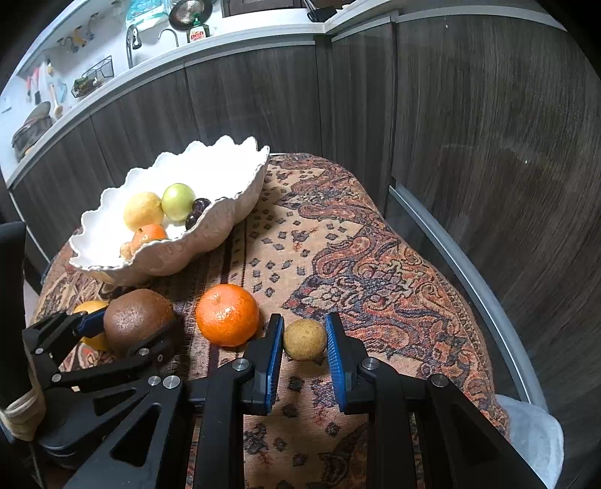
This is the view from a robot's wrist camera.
Can you measure the patterned cloth seen at (x=376, y=263) to point (x=481, y=132)? Use centimeters. 19.6 cm.
Work out how far the patterned cloth seen at (x=376, y=263) is from the camera's viewpoint. Use centimeters. 19.7 cm.
Identify the one closer to the camera: point (x=175, y=365) or point (x=132, y=113). Point (x=175, y=365).
For this image, determine the depth of point (x=265, y=310). Use centimeters. 17.4 cm.
What's the camera's distance to point (x=133, y=371)? Use centimeters. 8.9 cm.
Now find how far point (x=201, y=260) is from point (x=132, y=113). Use centimeters. 70.5 cm.
how far is it point (x=265, y=310) to point (x=175, y=365)
Use centimeters. 8.5 cm.
